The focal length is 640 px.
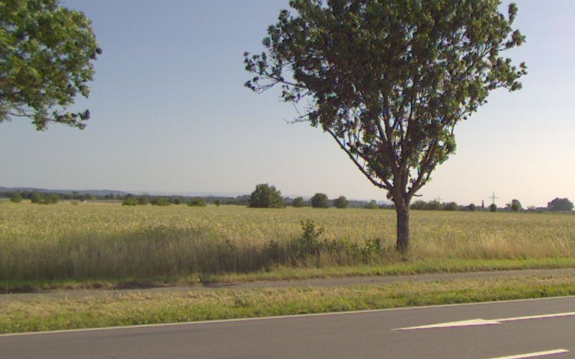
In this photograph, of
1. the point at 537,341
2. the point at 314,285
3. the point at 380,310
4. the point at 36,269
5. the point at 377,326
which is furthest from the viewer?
the point at 36,269

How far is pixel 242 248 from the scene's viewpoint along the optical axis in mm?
20397

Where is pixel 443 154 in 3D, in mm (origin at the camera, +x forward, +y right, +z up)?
(22920, 5686, 865)

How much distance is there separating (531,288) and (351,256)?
27.9 ft

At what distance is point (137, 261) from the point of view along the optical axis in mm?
18222

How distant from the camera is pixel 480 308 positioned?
10.3 m

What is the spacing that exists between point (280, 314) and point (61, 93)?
10.8 meters

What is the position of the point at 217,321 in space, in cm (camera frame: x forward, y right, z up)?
(904, -98, -195)

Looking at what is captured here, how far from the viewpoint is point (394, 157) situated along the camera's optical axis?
2201 cm

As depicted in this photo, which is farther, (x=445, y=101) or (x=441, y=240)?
(x=441, y=240)

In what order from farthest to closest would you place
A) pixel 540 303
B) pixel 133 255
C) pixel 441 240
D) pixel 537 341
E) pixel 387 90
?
pixel 441 240, pixel 387 90, pixel 133 255, pixel 540 303, pixel 537 341

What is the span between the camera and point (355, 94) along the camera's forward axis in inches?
840

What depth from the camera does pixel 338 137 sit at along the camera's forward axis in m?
22.1

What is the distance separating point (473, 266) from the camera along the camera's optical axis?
21.1 metres

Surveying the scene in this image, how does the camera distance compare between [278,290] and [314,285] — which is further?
[314,285]

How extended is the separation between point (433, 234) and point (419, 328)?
61.4 ft

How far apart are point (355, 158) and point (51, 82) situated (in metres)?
10.1

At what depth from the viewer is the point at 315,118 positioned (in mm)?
23778

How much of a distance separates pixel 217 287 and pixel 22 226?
1054 cm

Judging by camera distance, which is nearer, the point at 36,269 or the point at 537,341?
the point at 537,341

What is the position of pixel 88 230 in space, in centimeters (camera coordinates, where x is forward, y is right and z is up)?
(2205, -677, -169)

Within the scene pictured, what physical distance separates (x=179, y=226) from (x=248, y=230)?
8.65ft

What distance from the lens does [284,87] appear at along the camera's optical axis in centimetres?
2103
